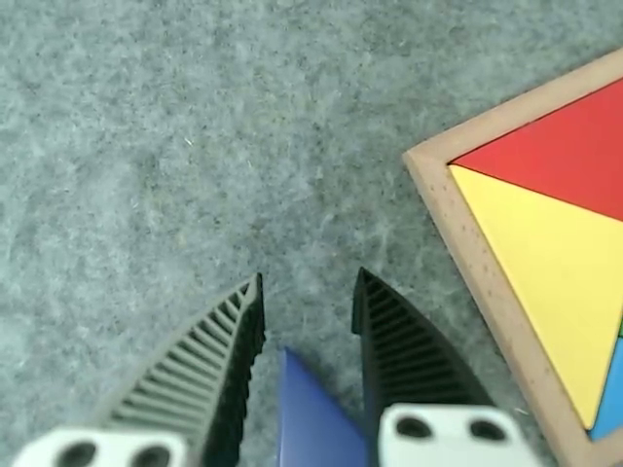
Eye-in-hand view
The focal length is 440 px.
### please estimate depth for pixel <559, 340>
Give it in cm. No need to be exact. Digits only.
15

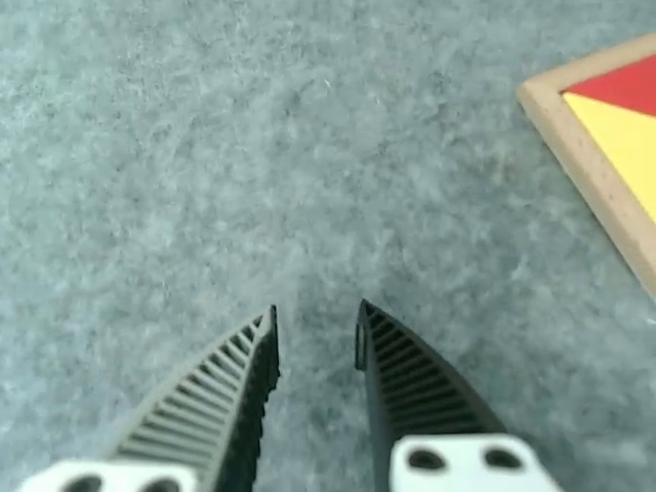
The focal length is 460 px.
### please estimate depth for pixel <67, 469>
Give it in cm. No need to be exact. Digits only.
7

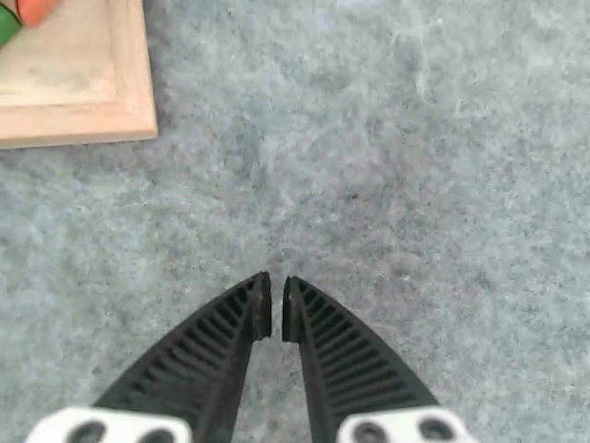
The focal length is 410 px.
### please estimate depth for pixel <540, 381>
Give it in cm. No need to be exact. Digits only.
17

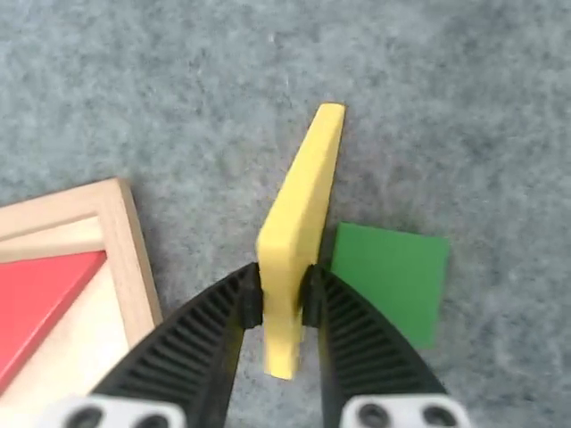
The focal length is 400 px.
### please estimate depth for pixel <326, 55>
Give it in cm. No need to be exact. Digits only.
14

